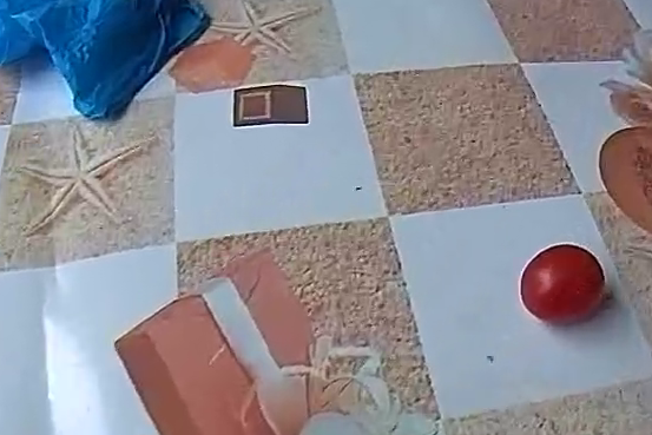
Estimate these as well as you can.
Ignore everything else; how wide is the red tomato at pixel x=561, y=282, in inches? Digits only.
1.0

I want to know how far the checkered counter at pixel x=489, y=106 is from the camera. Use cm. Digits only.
25.2

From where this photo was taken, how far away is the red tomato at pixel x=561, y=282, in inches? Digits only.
7.7

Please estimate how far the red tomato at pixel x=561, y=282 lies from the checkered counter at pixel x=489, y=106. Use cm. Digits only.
8.4

